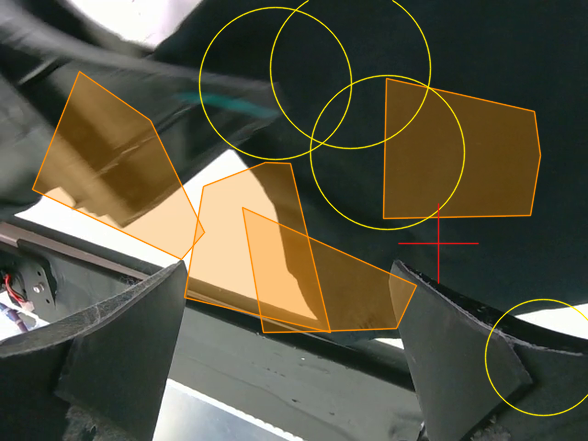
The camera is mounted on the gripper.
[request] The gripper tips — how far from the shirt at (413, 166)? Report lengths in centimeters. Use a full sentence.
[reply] The distance separating the shirt at (413, 166) from the fingertips is 9.2 centimeters.
